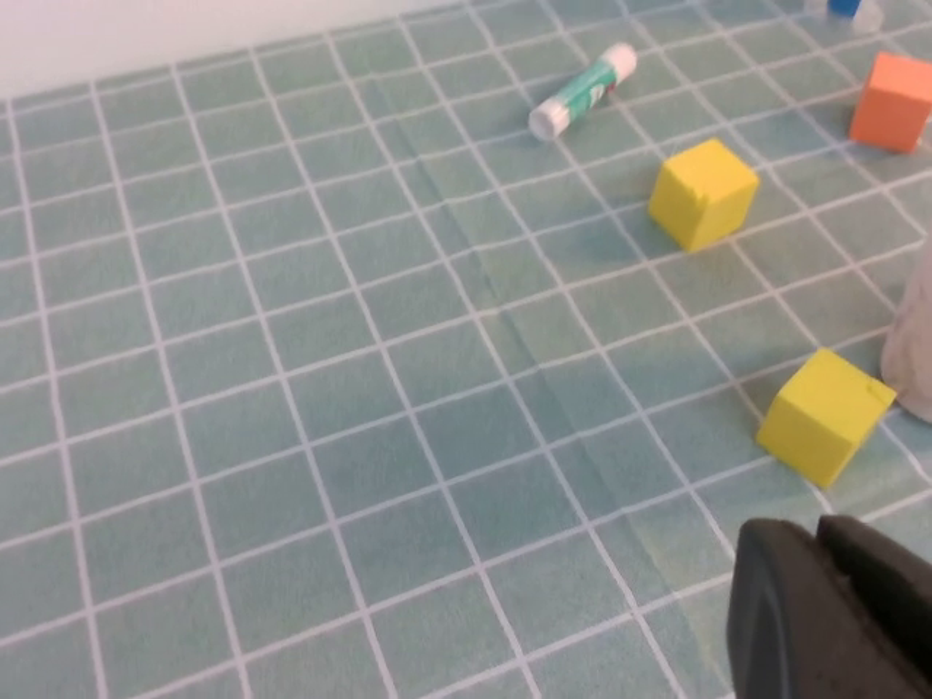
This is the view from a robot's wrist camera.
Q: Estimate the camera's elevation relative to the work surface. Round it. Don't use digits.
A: Thirteen inches.
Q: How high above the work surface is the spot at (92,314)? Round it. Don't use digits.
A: Zero inches.
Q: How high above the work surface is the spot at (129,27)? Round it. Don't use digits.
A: One inch.
